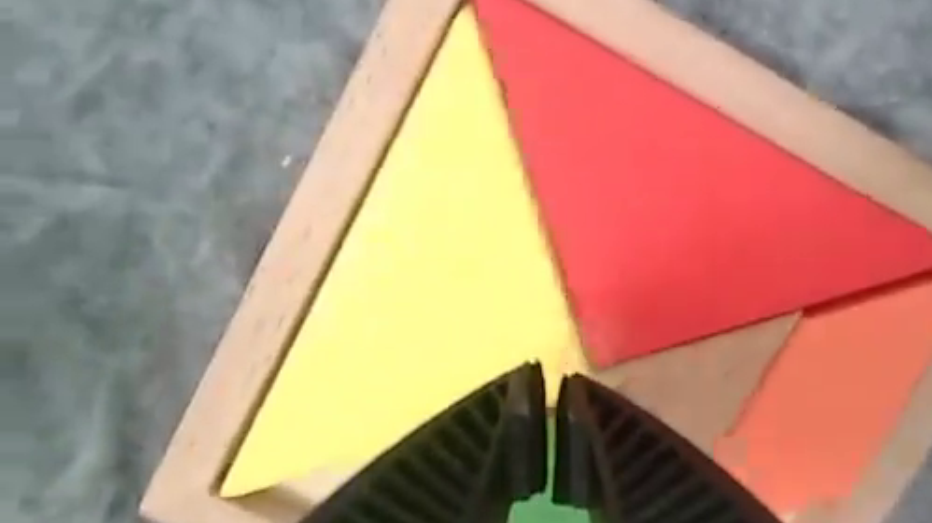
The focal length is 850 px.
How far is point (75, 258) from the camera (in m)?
0.152
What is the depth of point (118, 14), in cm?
14.5
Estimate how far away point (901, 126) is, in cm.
15.7
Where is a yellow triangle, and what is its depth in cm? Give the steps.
Position in the image: (441, 294)
Endpoints: (341, 249), (585, 371)
Size in the image = √((585 − 341)² + (371 − 249)²) = 273 px
True size ≈ 4.9 cm
Distance = focal length × true size / size in the image = 850 × 4.9 / 273 = 15.3 cm
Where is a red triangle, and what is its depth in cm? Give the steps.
Position in the image: (691, 230)
Endpoints: (587, 350), (722, 115)
Size in the image = √((722 − 587)² + (350 − 115)²) = 271 px
True size ≈ 4.8 cm
Distance = focal length × true size / size in the image = 850 × 4.8 / 271 = 15.1 cm
